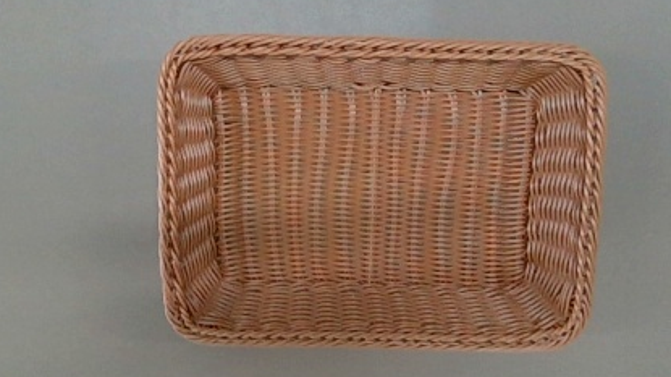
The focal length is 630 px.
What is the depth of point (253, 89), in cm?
52.8
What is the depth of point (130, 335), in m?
0.564
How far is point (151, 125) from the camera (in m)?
0.538
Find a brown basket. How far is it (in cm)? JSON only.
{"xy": [366, 191], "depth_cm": 54.2}
